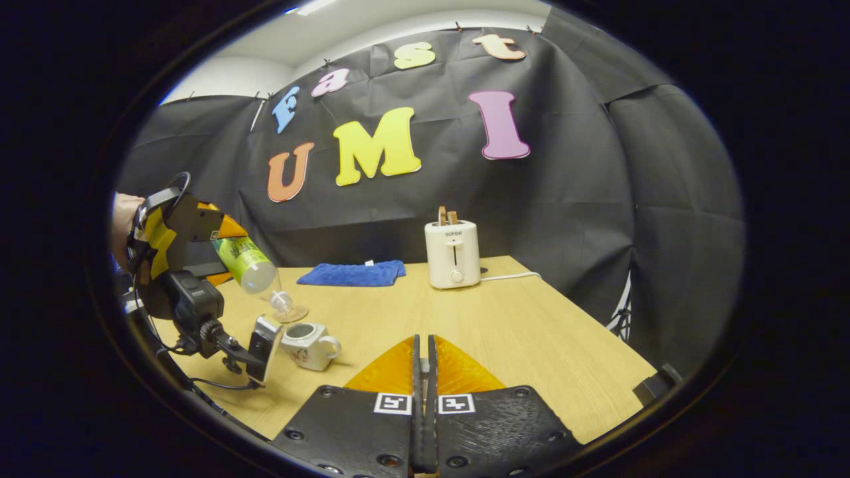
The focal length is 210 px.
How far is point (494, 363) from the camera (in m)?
0.208
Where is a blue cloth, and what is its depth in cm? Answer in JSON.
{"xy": [329, 274], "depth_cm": 64.7}
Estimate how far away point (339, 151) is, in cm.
74.6
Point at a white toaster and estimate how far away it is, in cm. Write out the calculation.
Location: (453, 238)
Edges: (426, 256), (478, 252)
Size in the image = sqrt((478 - 426)^2 + (256 - 252)^2) = 52 px
True size ≈ 12.1 cm
Distance = focal length * true size / size in the image = 210 * 12.1 / 52 = 48.9 cm
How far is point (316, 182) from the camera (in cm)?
78.3
